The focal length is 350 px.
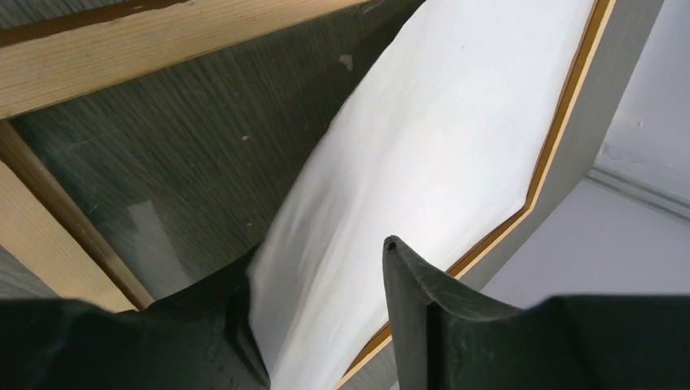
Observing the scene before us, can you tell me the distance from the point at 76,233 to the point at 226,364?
0.290 feet

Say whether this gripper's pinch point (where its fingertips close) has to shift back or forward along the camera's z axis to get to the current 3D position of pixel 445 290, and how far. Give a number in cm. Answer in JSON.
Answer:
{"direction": "back", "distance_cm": 6.3}

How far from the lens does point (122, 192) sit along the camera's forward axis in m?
0.133

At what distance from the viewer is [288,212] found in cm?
17.4

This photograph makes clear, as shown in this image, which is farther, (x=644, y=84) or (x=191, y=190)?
(x=644, y=84)

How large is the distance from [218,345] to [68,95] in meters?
0.083

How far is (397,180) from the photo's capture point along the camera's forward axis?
23.6 cm

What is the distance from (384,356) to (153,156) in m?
0.387

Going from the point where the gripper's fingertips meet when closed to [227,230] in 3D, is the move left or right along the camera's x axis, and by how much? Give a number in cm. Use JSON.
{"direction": "left", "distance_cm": 5.4}

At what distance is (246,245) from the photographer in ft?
0.623

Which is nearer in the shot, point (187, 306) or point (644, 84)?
point (187, 306)

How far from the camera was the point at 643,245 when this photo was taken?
60.2 cm

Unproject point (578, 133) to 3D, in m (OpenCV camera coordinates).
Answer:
(0.345, -0.095, 0.504)

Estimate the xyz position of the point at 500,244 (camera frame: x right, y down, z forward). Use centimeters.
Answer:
(24.1, 6.9, 52.7)

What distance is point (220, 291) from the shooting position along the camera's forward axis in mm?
84

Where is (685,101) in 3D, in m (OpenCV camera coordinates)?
(0.523, -0.149, 0.529)

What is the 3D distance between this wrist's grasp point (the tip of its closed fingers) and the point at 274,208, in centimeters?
5.3

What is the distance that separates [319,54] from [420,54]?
0.065 metres

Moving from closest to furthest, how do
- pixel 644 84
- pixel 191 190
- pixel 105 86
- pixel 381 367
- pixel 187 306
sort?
1. pixel 187 306
2. pixel 105 86
3. pixel 191 190
4. pixel 381 367
5. pixel 644 84

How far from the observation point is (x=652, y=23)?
465 millimetres

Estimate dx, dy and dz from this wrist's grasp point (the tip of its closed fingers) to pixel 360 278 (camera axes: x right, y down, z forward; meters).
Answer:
(0.018, 0.040, 0.111)

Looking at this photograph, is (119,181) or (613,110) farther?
(613,110)

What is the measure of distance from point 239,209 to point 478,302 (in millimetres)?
127

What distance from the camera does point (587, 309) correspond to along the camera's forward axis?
0.034 metres

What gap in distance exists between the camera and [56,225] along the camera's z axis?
0.109 meters

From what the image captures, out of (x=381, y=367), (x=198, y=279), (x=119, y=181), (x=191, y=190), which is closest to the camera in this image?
(x=119, y=181)

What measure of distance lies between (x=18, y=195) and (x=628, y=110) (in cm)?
77.8
